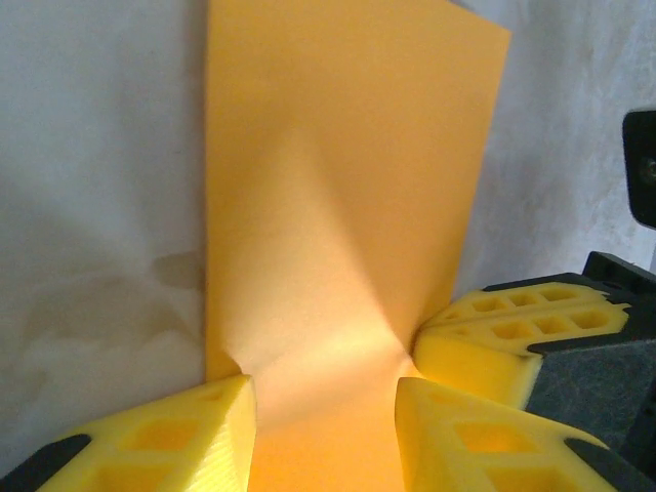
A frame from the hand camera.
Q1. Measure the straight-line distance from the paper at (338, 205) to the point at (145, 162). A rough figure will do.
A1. Approximately 0.05 m

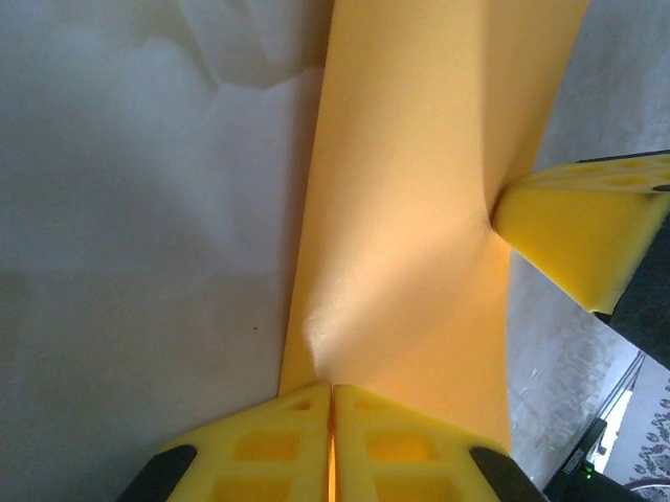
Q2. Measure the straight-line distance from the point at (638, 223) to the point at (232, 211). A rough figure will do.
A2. Approximately 0.09 m

